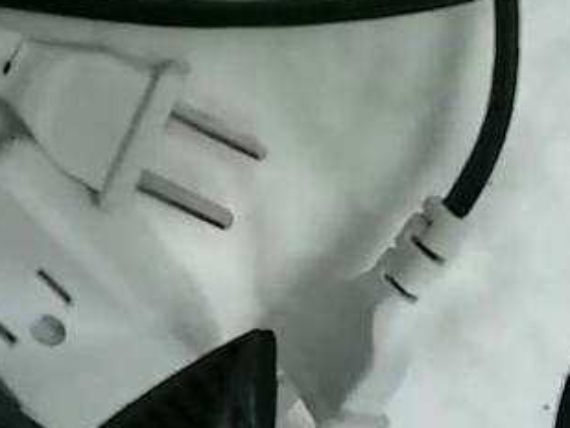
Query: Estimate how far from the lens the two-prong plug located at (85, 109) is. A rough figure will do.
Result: About 122 millimeters.
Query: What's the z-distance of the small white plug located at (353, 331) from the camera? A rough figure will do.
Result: About 143 millimeters.
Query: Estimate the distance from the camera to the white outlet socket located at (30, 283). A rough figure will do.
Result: About 123 millimeters.
